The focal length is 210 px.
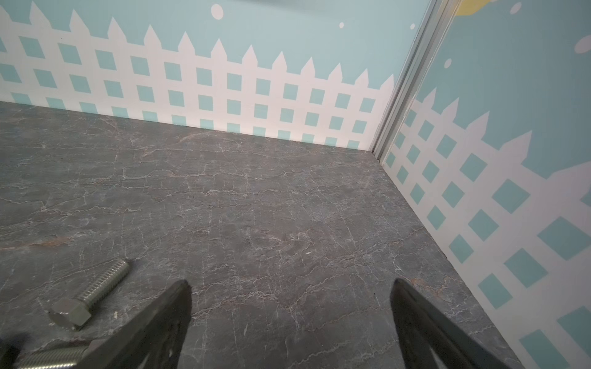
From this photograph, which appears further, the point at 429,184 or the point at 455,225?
the point at 429,184

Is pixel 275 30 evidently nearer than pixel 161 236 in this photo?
No

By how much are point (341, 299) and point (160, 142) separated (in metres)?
0.369

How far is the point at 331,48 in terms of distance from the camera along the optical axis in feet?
1.355

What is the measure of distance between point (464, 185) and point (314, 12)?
1.237ft

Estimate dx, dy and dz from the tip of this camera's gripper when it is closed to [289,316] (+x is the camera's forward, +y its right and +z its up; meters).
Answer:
(0.098, 0.000, -0.071)

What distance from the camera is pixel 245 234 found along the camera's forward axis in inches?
9.98

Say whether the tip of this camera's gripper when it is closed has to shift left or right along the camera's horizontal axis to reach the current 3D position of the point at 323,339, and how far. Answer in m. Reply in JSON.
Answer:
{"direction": "right", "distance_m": 0.031}

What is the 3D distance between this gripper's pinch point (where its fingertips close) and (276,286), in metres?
0.130

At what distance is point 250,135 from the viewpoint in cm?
49.9

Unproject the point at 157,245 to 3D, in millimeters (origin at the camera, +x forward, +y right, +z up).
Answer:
(223, -143, -69)

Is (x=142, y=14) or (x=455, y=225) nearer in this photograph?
(x=455, y=225)

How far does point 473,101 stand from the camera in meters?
0.314

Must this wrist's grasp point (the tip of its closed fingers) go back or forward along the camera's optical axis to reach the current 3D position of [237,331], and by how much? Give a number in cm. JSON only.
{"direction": "forward", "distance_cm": 8.2}

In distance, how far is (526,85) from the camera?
0.251 metres

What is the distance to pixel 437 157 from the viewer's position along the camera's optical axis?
0.372 meters

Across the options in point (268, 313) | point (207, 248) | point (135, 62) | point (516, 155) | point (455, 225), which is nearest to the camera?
point (268, 313)

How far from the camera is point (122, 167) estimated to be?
0.306 meters

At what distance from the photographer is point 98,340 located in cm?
15.4

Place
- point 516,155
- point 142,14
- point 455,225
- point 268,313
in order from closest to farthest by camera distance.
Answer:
point 268,313 < point 516,155 < point 455,225 < point 142,14

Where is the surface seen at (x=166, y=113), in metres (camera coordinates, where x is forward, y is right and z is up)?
(0.460, -0.276, 0.130)

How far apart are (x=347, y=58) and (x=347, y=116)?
0.384ft

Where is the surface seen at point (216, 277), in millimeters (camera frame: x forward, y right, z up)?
(208, -74, -95)

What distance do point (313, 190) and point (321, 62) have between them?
0.255 m

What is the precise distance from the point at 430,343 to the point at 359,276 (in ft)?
0.591

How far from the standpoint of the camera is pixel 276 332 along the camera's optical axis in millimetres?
181

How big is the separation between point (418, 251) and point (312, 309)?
0.175 m
